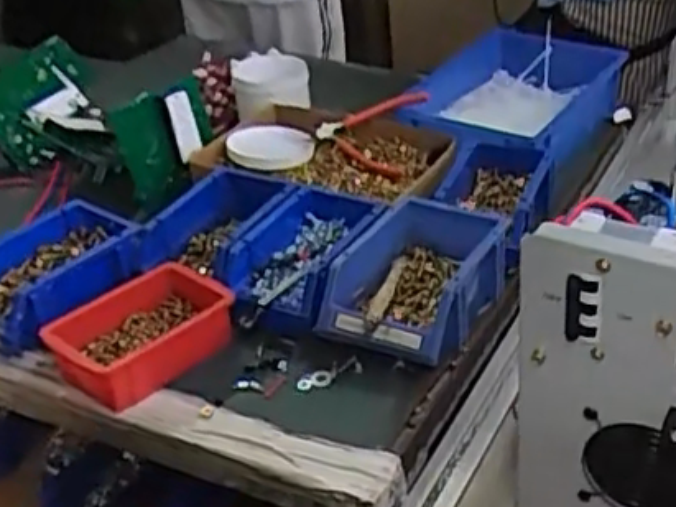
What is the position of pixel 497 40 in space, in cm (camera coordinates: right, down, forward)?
(23.4, -31.4, 137.4)

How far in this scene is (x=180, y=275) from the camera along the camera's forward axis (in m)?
0.946

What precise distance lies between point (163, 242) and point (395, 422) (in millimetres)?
337

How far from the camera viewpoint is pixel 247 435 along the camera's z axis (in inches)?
32.25

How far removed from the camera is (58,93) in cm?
131.8

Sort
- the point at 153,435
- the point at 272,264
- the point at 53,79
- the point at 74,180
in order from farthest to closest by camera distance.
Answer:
the point at 53,79, the point at 74,180, the point at 272,264, the point at 153,435

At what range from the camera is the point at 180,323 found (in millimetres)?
912

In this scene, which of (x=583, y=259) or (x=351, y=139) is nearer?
(x=583, y=259)

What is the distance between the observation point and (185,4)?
2.096 metres

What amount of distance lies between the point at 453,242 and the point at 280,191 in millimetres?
193

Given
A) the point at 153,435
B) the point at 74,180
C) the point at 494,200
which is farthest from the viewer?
the point at 74,180

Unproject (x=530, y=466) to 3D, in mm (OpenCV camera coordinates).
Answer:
(143, 159, 693)

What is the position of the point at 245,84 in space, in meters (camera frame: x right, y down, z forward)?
(-0.116, -0.217, 1.245)

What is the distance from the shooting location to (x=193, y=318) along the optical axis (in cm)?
90.1

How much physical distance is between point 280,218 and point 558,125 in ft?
1.307

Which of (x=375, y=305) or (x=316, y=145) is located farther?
(x=316, y=145)

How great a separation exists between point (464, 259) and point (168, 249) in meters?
0.307

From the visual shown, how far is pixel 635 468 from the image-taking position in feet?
2.046

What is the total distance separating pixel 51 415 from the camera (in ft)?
2.937

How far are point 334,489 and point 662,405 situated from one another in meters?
0.282

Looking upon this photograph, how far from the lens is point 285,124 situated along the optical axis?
3.925ft

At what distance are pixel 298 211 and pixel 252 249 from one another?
0.070m

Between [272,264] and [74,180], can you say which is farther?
[74,180]
